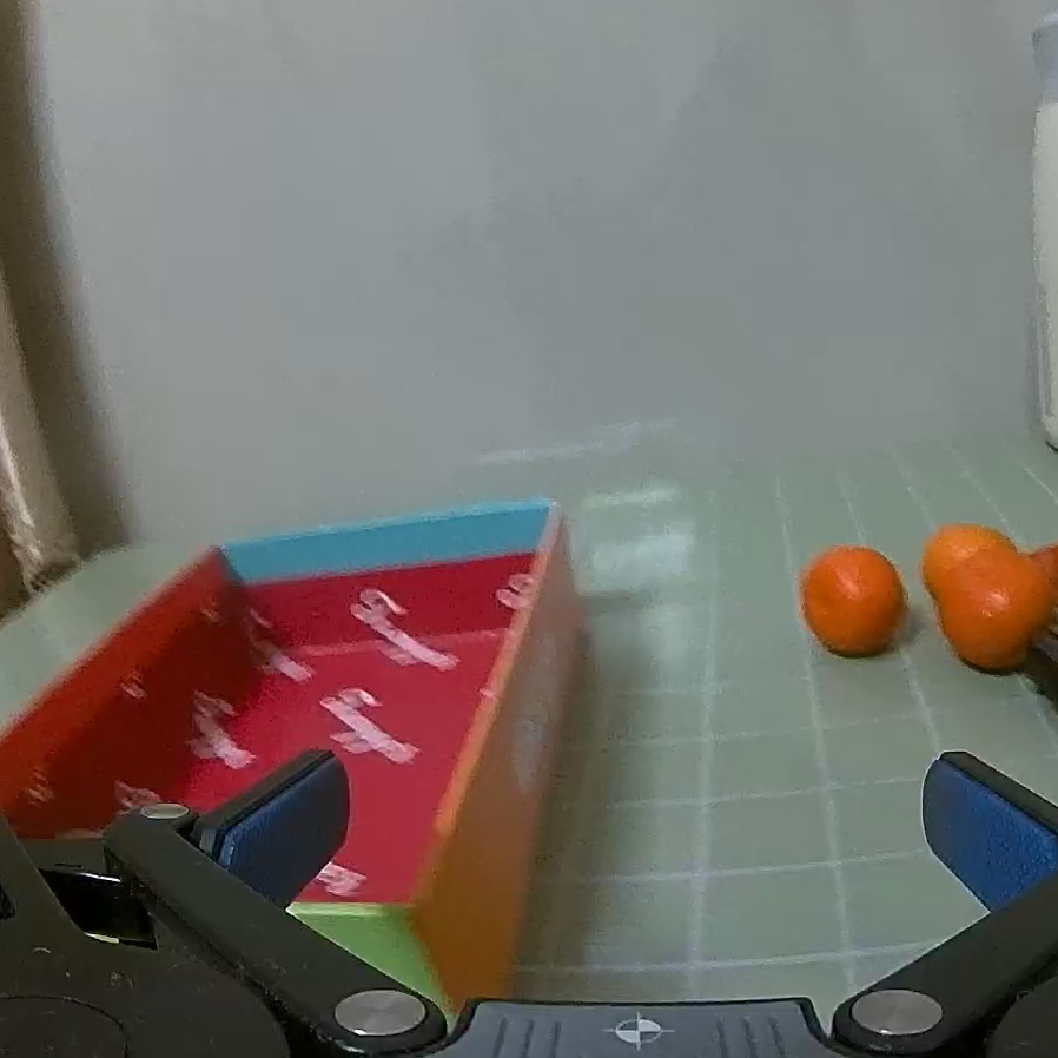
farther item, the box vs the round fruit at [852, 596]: the box
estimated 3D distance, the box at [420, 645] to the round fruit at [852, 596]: 18.7 cm
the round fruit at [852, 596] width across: 3.9 cm
